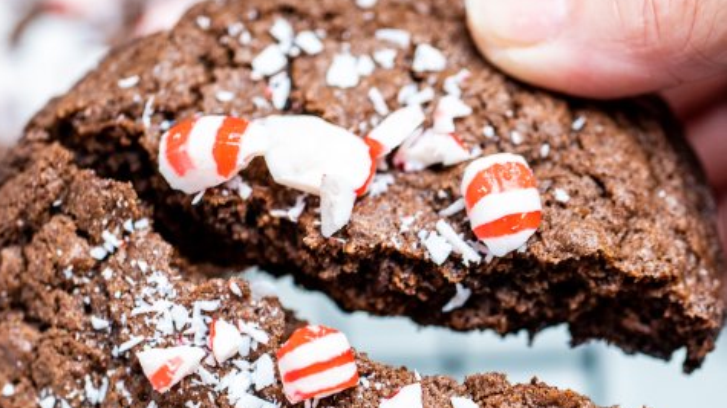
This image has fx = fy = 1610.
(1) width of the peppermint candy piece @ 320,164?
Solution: 0.9 cm.
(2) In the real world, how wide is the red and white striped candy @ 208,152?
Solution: 0.8 cm.
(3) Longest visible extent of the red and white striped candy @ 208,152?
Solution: 1.3 cm.
